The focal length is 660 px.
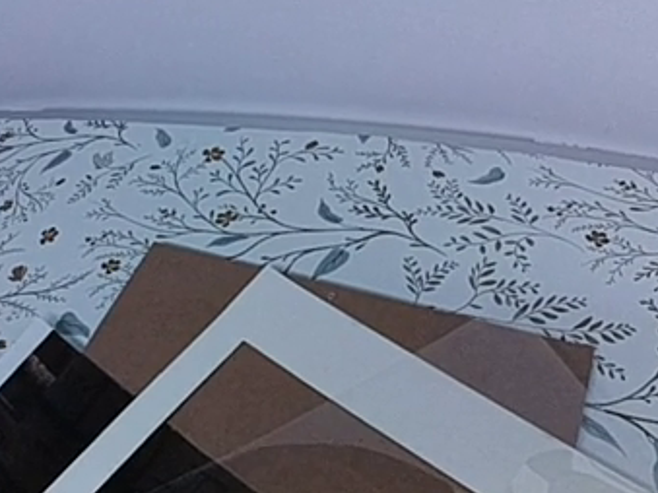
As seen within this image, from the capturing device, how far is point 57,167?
1.782ft

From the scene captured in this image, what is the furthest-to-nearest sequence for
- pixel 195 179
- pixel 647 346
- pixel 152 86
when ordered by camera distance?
pixel 152 86 → pixel 195 179 → pixel 647 346

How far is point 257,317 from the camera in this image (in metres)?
0.405

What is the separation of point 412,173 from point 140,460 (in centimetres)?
27.4

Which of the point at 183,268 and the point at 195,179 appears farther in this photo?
the point at 195,179

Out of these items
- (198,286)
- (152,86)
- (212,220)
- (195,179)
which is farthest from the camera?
(152,86)

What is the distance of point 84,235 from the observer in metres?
0.482

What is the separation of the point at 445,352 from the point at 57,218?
0.323 m

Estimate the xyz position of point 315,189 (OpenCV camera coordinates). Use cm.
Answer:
(-1.0, -4.2, 48.1)

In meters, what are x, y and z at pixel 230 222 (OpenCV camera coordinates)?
(-0.071, -0.017, 0.469)

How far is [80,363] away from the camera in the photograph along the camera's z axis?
397 millimetres

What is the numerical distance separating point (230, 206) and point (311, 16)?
6.11 inches

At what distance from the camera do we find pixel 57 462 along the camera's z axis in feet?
1.154

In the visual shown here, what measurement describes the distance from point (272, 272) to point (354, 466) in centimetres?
14.4

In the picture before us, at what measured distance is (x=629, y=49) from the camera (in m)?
0.420

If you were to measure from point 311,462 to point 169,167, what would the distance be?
11.09 inches

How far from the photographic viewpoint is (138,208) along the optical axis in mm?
493

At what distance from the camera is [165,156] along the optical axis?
53.1cm

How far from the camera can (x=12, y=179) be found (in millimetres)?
545

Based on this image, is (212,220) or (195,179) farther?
(195,179)

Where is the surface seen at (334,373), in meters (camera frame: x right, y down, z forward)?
(0.003, 0.072, 0.373)

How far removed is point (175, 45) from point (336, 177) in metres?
0.186

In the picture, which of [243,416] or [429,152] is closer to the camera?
[243,416]
